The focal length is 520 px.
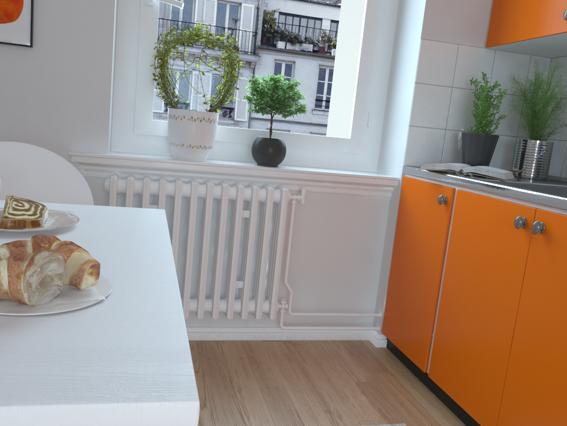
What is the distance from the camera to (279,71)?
94.8 inches

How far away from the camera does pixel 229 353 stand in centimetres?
225

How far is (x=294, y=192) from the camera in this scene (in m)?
2.36

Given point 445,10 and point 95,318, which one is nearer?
point 95,318

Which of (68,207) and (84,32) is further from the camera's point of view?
(84,32)

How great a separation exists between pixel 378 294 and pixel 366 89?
0.99 meters

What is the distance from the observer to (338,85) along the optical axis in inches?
98.1

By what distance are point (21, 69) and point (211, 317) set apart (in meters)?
1.29

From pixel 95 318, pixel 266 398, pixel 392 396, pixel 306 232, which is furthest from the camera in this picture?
pixel 306 232

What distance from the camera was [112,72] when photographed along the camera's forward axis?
6.88 feet

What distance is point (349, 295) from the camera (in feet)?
8.26

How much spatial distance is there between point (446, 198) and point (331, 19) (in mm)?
1017

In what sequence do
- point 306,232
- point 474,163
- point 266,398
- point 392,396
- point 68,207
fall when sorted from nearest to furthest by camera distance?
point 68,207, point 266,398, point 392,396, point 474,163, point 306,232

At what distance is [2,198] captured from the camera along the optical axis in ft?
4.57

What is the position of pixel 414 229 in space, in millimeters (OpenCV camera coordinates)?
(556, 72, 2247)

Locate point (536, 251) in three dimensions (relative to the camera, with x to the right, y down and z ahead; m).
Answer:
(0.74, 0.11, 1.56)

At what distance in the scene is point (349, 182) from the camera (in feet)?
7.71

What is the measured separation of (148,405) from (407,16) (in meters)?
2.37

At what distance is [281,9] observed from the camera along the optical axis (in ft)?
7.74

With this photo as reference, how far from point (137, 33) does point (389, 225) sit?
4.67 ft

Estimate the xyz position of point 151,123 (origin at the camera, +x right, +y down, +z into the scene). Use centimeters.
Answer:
(-59, -40, 230)

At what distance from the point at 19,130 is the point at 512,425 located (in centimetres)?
203
